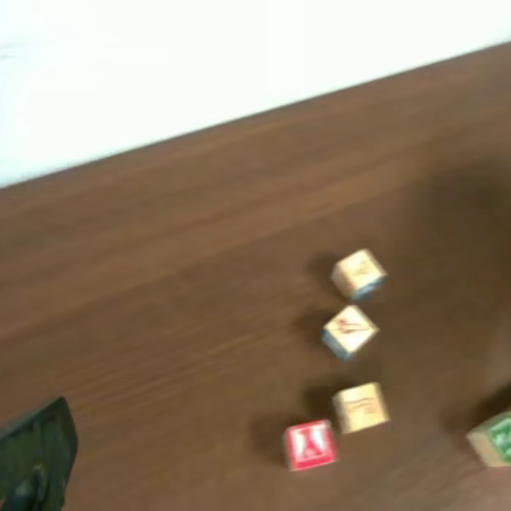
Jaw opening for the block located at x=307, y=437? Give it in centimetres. roughly 3 cm
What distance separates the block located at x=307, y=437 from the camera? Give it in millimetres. Roughly 342 mm from the viewpoint.
